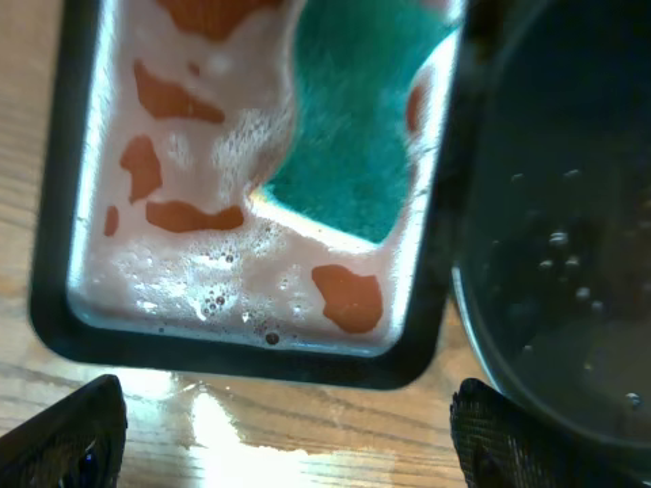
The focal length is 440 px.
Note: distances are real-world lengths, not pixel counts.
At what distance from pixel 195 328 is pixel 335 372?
2.95 inches

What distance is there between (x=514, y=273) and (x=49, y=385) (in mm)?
263

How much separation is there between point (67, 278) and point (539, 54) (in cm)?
27.4

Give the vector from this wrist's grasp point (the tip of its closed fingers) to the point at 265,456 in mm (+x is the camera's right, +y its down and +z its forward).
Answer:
(-26, 87, 152)

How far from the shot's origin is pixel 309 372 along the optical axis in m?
0.224

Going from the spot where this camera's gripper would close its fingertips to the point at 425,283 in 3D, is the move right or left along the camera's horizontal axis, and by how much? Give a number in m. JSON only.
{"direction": "right", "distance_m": 0.061}

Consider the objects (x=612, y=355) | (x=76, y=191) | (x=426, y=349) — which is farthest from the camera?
(x=612, y=355)

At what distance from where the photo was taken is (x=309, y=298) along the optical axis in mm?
230

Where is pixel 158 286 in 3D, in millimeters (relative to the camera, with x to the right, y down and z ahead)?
(-83, 21, 211)

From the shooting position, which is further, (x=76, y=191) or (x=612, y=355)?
(x=612, y=355)

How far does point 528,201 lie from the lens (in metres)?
0.262

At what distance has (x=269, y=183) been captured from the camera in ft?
0.651

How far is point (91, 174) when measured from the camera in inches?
7.79

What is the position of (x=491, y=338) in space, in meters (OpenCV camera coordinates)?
(0.096, 0.055, 0.266)

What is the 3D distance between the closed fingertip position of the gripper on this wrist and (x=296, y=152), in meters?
0.131

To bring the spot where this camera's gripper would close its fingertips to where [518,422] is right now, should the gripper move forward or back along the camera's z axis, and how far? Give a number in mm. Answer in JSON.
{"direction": "back", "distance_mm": 20}

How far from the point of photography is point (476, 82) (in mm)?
229

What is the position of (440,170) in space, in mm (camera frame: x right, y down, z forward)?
(59, -38, 235)

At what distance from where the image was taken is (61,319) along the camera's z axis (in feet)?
0.644

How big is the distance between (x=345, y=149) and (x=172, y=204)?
0.283 ft

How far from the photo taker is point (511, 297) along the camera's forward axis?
268mm

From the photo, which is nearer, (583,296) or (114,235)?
(114,235)

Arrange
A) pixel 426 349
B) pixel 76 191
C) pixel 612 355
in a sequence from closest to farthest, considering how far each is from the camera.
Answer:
pixel 76 191 < pixel 426 349 < pixel 612 355

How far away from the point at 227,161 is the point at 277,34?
0.217 ft

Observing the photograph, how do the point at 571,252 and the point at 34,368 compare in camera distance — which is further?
the point at 571,252

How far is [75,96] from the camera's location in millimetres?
186

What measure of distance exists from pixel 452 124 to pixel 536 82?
2.50 inches
